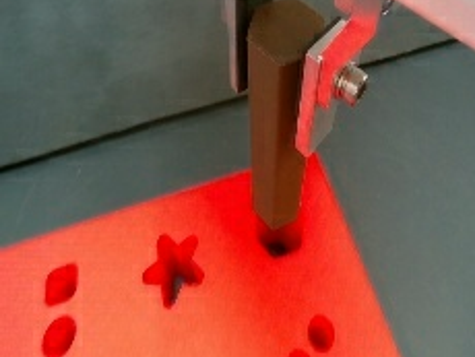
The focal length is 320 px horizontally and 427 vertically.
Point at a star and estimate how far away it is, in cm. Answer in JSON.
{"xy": [174, 267], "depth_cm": 22.5}
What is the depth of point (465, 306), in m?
0.24
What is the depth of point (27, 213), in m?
0.28
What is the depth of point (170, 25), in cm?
31.0
